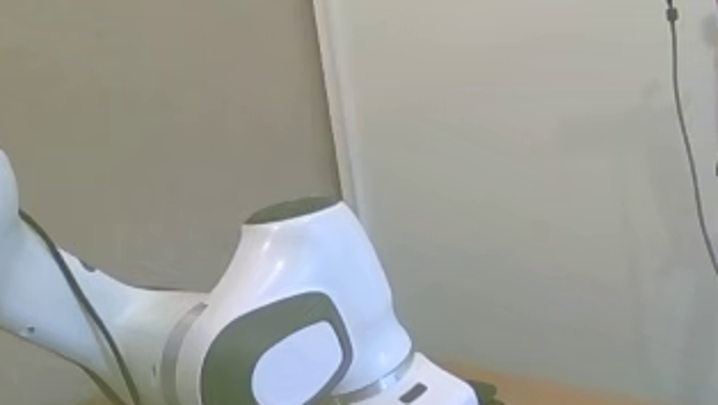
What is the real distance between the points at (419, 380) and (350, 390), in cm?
4.9
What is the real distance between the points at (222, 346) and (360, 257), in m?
0.12
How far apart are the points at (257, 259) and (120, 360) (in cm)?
12.4
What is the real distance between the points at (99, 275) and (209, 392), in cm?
13.2
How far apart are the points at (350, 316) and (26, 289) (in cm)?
20.7
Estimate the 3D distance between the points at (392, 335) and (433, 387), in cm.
4.7
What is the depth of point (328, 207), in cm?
60.5
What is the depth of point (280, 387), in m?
0.55
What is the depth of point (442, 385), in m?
0.63
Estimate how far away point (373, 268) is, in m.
0.62
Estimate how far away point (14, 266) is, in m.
0.55
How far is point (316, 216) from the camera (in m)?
0.60
